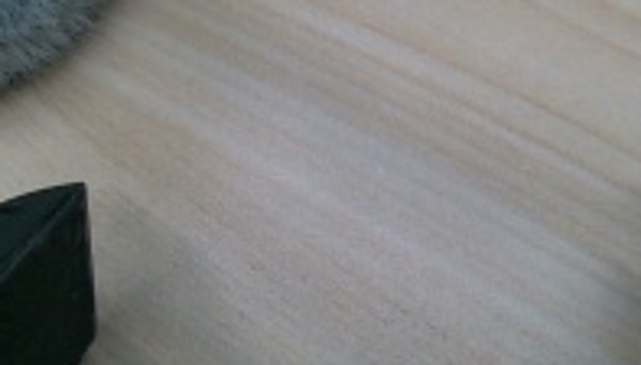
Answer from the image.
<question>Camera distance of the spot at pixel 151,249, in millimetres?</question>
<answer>108</answer>
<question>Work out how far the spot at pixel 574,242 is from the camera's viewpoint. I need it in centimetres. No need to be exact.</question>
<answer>11</answer>
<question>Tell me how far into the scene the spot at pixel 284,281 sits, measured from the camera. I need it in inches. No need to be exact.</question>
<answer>4</answer>
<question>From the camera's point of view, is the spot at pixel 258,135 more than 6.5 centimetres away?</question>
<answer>yes</answer>
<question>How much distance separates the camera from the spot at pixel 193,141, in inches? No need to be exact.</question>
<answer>5</answer>
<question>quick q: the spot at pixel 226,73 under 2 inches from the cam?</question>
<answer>no</answer>
